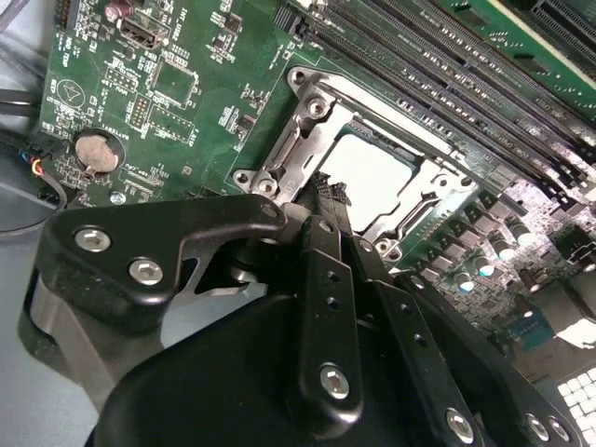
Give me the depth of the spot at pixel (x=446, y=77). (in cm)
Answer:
The spot at pixel (x=446, y=77) sits about 14.9 cm away.
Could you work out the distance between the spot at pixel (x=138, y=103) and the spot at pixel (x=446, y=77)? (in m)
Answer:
About 0.133 m apart.
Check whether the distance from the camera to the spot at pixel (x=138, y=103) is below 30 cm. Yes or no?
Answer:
yes
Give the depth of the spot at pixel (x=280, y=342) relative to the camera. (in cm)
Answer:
Close to 7.5 cm.
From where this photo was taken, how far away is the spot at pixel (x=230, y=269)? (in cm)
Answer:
It's about 10.7 cm away.
